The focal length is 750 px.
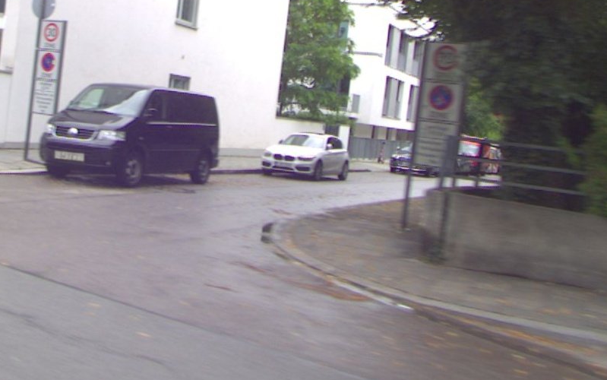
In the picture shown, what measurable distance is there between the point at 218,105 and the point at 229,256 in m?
18.0

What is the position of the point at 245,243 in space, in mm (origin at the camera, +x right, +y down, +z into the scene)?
(-765, 656, 9739)

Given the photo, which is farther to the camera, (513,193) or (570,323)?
(513,193)

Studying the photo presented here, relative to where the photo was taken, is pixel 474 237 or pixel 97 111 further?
pixel 97 111

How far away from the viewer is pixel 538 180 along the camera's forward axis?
1016cm

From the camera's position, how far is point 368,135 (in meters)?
47.7

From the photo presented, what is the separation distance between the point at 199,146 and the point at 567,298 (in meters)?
8.96

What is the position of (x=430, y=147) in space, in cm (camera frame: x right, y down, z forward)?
(190, -67, 1236)

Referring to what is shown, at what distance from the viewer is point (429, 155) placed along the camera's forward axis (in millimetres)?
12374

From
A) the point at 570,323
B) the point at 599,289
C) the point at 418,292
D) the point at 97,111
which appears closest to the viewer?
the point at 570,323

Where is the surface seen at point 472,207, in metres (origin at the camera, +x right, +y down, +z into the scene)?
(1.97, 0.18, 9.75)

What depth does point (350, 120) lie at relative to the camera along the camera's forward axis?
41.5 meters

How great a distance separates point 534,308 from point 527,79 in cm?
277

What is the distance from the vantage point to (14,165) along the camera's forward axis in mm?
14057

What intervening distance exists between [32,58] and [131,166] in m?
5.27

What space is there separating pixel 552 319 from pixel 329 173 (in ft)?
54.7

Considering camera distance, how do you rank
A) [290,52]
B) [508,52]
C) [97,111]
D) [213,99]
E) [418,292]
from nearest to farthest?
[418,292] < [508,52] < [97,111] < [213,99] < [290,52]

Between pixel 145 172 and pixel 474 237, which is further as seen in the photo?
pixel 145 172

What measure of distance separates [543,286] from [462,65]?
8.69ft

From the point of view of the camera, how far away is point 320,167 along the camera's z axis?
23276 millimetres

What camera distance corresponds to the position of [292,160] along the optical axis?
23012 millimetres

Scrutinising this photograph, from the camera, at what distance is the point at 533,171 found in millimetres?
10151

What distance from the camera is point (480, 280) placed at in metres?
9.24
